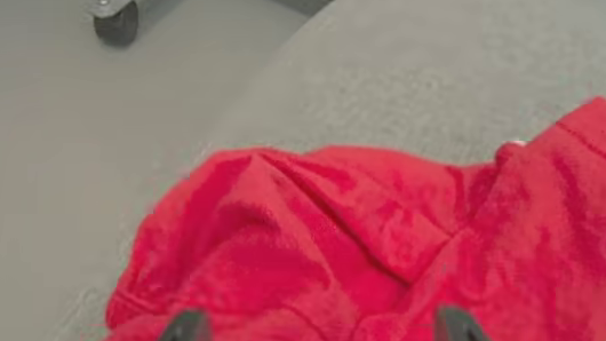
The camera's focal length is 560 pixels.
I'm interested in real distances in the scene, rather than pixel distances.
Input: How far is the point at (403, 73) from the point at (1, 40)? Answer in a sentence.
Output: Measured in 3D, the distance from the point at (403, 73) to the point at (1, 40) is 0.770 m.
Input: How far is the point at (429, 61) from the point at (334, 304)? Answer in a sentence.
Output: Measured in 3D, the distance from the point at (429, 61) to the point at (334, 304) is 0.158 m.
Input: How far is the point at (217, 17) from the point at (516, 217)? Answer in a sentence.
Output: Measured in 3D, the distance from the point at (217, 17) to the point at (516, 217) is 0.737 m.
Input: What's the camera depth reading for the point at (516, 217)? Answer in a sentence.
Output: The distance between the lens and the point at (516, 217) is 0.197 m.
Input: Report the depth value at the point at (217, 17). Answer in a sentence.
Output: The distance between the lens and the point at (217, 17) is 0.869 m.
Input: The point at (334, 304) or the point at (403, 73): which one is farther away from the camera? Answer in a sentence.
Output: Between the point at (334, 304) and the point at (403, 73), the more distant from the lens is the point at (403, 73).
